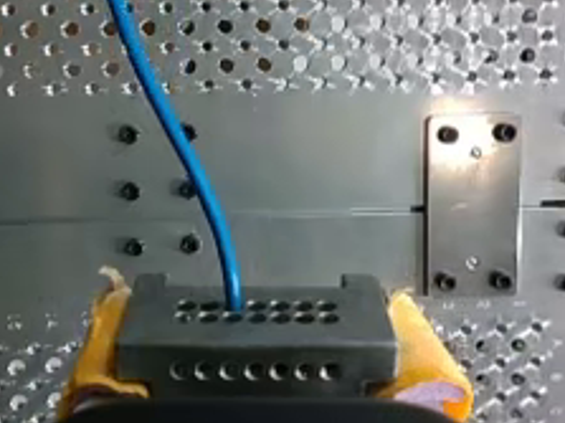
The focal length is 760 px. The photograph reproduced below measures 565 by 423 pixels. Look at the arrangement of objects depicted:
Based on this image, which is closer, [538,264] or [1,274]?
[1,274]

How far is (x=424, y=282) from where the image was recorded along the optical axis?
427mm

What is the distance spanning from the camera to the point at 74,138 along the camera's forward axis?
397mm

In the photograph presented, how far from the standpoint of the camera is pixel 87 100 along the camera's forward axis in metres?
0.395

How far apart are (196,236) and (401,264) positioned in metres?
0.114

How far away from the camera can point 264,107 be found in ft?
1.326

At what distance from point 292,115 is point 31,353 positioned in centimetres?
19.3

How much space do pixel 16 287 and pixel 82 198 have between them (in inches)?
2.38

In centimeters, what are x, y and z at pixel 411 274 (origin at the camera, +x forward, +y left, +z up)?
(42.6, -7.1, -3.5)

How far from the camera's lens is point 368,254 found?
1.382ft

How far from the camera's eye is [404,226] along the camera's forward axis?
42.1 centimetres

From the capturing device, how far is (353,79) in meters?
0.406

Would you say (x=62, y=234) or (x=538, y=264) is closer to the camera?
(x=62, y=234)

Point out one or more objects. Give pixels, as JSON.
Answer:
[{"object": "connector", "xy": [249, 330]}]

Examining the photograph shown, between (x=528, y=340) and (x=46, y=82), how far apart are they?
0.981 ft

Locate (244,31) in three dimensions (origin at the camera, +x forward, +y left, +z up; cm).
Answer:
(39.7, 2.0, 9.4)

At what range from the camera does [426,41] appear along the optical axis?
1.336 feet
